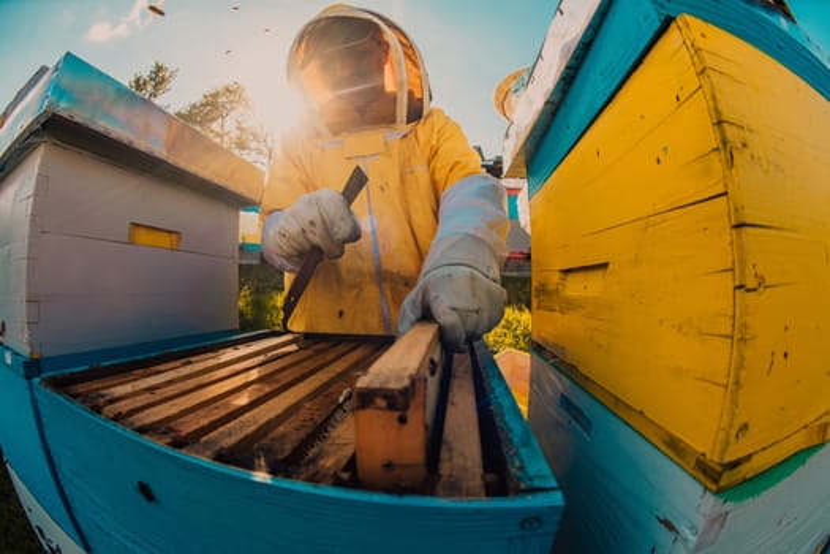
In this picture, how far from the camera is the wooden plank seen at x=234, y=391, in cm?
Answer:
Measured from the camera, the wooden plank seen at x=234, y=391 is 45.6 centimetres away.
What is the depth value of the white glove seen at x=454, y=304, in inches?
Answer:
In camera coordinates, the white glove seen at x=454, y=304 has a depth of 17.9 inches.
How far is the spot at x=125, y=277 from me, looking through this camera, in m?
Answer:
The estimated depth of the spot at x=125, y=277 from the camera is 0.646 metres.
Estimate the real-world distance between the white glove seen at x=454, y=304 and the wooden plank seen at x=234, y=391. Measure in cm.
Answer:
A straight line from the white glove seen at x=454, y=304 to the wooden plank seen at x=234, y=391 would be 27.8 centimetres long.
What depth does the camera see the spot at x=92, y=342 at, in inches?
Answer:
From the lens, the spot at x=92, y=342 is about 23.5 inches away.
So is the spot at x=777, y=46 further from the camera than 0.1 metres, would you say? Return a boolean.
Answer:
true
